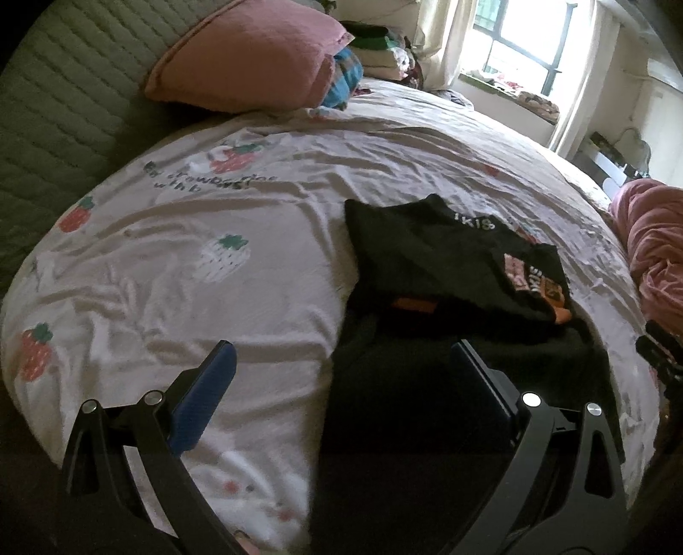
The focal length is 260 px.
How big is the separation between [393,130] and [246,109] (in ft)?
1.18

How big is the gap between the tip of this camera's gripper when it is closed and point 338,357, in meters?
0.07

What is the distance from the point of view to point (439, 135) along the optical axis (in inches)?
23.88

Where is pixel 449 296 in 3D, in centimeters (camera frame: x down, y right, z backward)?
(2.5, 11.1, -25.3)

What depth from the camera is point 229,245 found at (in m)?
0.29

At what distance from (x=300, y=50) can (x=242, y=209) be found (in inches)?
18.01

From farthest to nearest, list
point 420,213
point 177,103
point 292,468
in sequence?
point 177,103, point 420,213, point 292,468

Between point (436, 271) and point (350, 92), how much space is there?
0.67m

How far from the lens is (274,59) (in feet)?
1.45

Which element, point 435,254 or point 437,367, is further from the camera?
point 435,254

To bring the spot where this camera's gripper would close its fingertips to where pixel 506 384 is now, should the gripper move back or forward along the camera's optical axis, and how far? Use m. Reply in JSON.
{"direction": "back", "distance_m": 0.057}

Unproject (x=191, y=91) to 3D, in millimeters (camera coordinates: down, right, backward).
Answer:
(-419, -346, -427)

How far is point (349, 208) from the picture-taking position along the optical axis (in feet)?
1.11

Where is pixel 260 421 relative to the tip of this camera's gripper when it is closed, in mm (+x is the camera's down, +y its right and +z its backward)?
(74, -58, -33)

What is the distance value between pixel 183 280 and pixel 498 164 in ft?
2.74

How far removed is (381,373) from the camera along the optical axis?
0.19 meters

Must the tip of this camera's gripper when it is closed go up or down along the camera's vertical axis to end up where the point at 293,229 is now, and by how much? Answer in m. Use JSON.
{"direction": "up", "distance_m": 0.088}

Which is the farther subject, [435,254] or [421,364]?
[435,254]

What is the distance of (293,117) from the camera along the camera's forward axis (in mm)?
528

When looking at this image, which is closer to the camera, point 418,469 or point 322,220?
point 418,469

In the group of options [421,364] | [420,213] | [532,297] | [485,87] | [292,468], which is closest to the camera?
[292,468]

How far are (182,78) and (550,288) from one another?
2.757 feet

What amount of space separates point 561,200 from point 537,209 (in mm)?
242

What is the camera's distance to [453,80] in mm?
1800

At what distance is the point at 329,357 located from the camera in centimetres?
21.5

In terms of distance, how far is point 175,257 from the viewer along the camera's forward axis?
0.854 feet

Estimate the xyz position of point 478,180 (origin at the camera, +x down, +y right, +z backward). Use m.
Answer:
(-0.209, 0.315, -0.518)
